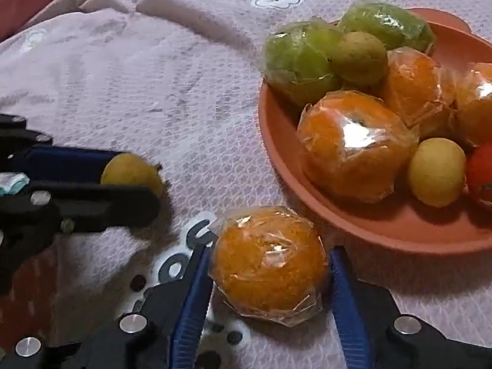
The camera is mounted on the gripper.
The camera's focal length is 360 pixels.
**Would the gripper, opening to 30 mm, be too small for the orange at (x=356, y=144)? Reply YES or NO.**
YES

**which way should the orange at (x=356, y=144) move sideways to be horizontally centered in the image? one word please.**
Left

